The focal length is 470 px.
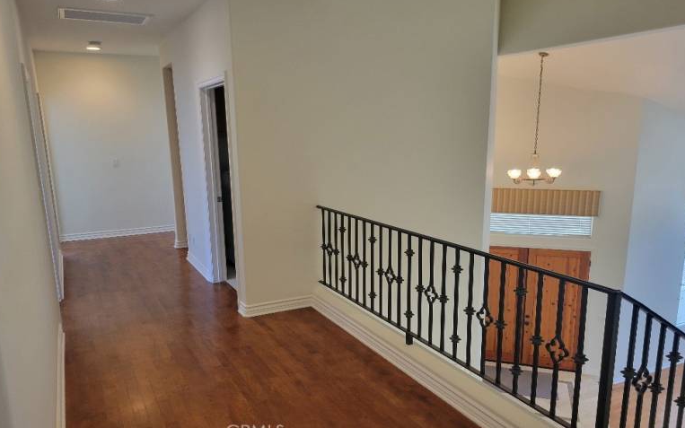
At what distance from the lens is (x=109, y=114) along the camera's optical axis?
6.85 metres

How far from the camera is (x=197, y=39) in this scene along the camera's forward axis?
431 cm

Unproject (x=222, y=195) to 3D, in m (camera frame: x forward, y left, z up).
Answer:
(4.93, 1.26, 0.20)

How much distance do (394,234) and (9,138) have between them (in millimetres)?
3370

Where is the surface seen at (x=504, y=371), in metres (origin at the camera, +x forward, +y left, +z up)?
(7.45, -2.58, -2.51)

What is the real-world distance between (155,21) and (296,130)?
2.03 meters

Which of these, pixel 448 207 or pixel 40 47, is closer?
pixel 448 207

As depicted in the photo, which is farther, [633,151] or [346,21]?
[633,151]

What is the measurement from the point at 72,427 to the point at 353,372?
157 centimetres

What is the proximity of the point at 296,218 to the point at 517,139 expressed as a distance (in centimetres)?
537

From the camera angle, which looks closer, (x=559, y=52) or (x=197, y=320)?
(x=197, y=320)

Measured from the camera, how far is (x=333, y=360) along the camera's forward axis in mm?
3148

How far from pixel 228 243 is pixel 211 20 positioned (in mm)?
2495

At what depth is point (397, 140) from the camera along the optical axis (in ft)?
14.1

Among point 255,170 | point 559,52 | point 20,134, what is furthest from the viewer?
point 559,52

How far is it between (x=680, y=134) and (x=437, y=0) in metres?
5.61

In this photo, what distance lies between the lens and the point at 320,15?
12.5ft

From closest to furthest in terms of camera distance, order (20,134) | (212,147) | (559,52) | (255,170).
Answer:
(20,134)
(255,170)
(212,147)
(559,52)

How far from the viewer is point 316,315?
12.9 feet

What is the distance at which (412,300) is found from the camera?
4.91 metres

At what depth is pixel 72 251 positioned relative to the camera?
244 inches

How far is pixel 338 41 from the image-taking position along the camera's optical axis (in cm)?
393

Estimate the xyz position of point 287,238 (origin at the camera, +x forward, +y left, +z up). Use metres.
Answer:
(3.99, 0.46, -0.21)
